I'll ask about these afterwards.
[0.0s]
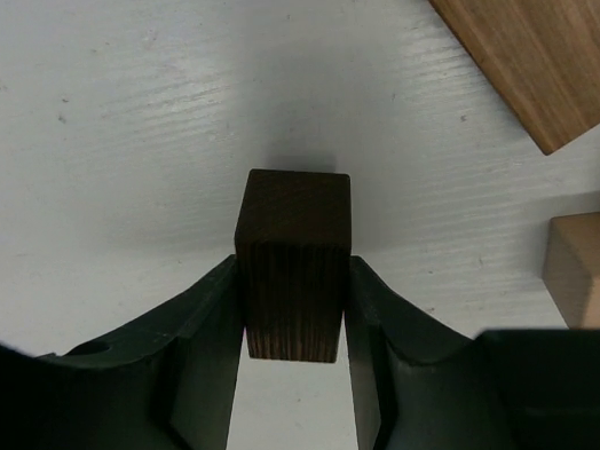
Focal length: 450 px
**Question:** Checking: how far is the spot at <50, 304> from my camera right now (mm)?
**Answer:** About 186 millimetres.

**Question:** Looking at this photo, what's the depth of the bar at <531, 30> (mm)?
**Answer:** About 98 millimetres.

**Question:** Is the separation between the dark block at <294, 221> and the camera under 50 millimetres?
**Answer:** No.

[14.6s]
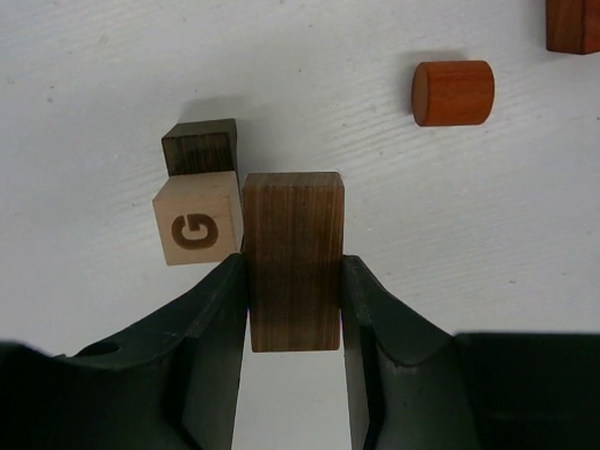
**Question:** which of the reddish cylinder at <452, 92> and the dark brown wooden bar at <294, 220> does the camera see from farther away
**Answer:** The reddish cylinder.

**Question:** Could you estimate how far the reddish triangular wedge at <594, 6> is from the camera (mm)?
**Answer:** About 175 millimetres.

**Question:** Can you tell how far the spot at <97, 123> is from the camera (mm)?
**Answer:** About 218 millimetres.

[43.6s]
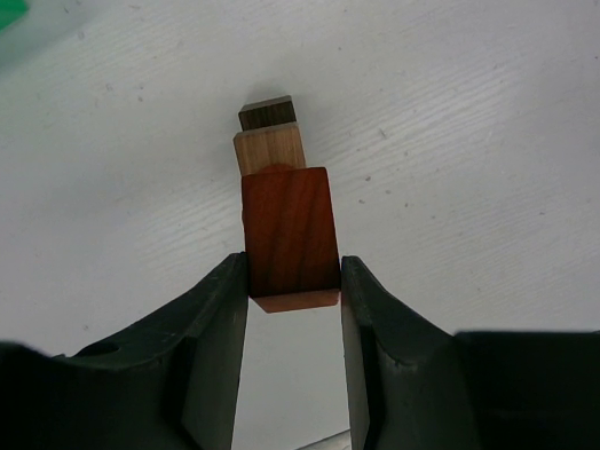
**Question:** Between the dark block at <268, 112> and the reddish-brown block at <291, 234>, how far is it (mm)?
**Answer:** About 110 millimetres.

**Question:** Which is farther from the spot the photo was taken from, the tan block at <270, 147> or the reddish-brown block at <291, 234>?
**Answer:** The tan block.

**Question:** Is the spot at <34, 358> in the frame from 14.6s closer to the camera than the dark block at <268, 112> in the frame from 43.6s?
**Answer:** Yes.

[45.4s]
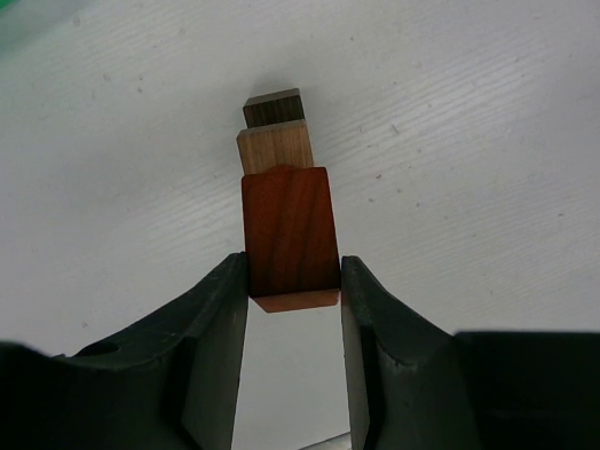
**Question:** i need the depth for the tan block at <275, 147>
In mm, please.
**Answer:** About 187 millimetres.

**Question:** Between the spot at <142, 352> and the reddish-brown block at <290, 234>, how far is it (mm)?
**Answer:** About 79 millimetres.

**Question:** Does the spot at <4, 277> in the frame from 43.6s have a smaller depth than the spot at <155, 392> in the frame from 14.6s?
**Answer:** No.

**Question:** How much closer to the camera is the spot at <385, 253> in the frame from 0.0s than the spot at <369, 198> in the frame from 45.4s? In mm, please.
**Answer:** 115 millimetres.

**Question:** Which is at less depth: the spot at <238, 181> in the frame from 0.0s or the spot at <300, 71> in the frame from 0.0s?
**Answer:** The spot at <300, 71> in the frame from 0.0s.

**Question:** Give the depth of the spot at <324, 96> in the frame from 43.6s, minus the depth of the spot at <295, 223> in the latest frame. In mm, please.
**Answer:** 114 millimetres.

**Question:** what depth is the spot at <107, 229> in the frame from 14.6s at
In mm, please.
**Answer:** About 241 millimetres.

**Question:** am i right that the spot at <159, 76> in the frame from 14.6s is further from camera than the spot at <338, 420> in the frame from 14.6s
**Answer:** No.

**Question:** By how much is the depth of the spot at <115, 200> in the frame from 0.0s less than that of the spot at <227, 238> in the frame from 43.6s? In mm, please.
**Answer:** 142 millimetres.

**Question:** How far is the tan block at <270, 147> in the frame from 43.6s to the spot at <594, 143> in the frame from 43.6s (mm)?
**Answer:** About 219 millimetres.

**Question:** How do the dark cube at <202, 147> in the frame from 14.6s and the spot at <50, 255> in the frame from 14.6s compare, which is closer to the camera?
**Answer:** The dark cube at <202, 147> in the frame from 14.6s.

